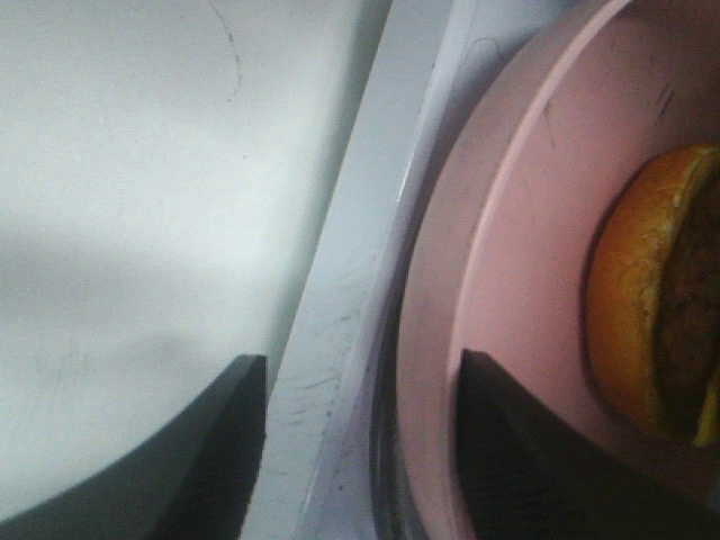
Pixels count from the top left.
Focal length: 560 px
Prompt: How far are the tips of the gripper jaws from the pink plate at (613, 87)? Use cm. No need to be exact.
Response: It's 13 cm.

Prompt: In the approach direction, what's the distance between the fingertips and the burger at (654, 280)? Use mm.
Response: 57 mm more.

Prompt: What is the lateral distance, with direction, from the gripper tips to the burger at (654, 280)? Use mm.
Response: Roughly 92 mm to the right.

